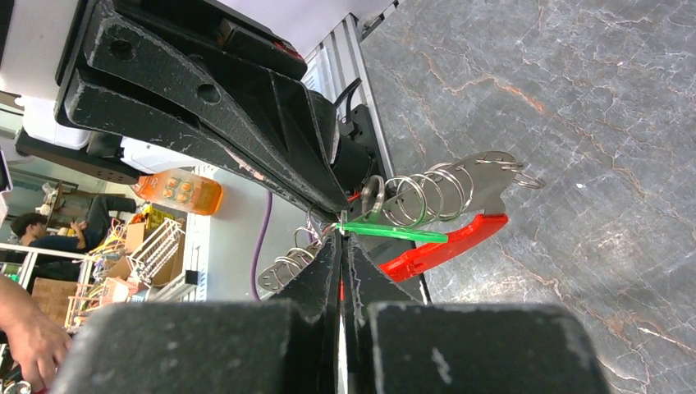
closest between point (209, 158) and point (401, 73):
point (209, 158)
camera-to-point (380, 328) distance:
3.3 cm
camera-to-point (135, 286) distance:
245.5 cm
